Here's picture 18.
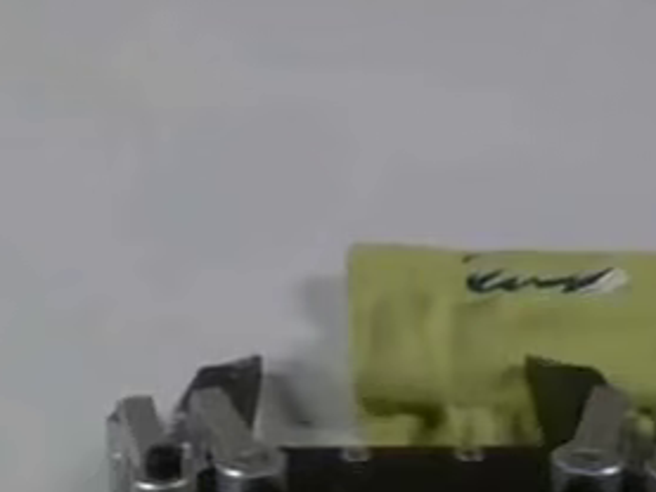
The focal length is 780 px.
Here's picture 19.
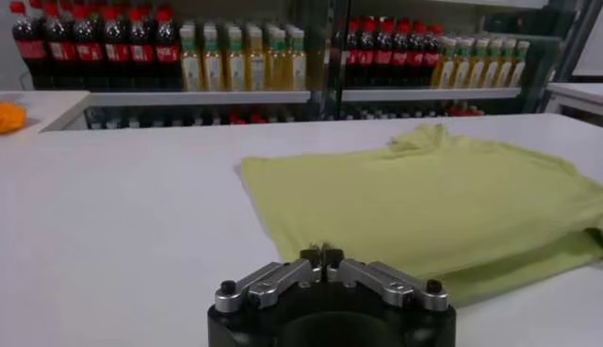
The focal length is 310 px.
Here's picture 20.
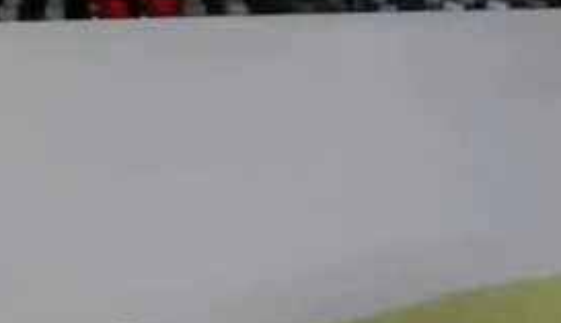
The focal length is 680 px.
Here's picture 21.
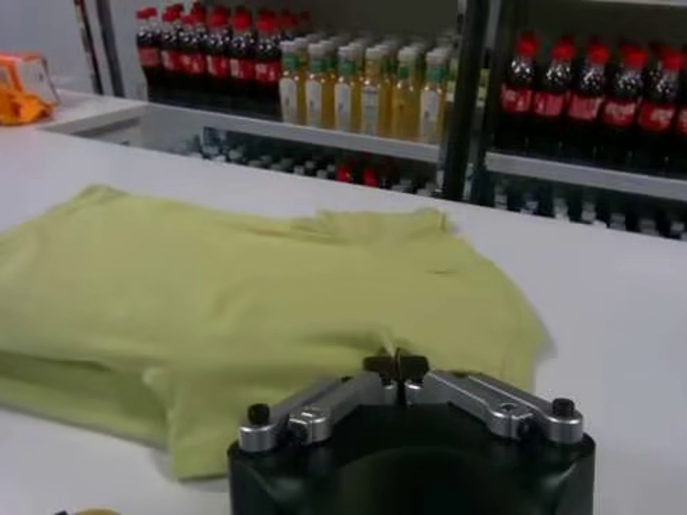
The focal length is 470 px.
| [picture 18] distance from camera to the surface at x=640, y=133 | 365mm |
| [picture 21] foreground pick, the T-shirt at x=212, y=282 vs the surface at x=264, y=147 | the T-shirt at x=212, y=282 |
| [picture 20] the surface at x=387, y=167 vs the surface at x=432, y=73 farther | the surface at x=432, y=73 |
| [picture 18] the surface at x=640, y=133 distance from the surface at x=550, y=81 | 59mm |
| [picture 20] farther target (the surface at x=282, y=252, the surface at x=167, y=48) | the surface at x=167, y=48 |
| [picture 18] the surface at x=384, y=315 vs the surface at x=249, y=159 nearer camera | the surface at x=384, y=315 |
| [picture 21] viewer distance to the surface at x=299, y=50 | 1141mm |
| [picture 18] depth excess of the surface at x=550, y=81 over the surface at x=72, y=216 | 106mm |
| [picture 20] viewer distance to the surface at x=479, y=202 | 332mm |
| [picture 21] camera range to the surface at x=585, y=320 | 386mm |
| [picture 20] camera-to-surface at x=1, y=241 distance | 258mm |
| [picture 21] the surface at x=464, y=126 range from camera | 950mm |
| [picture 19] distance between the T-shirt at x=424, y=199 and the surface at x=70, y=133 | 565mm |
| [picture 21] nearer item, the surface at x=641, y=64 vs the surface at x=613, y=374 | the surface at x=613, y=374 |
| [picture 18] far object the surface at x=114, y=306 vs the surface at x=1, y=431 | the surface at x=114, y=306 |
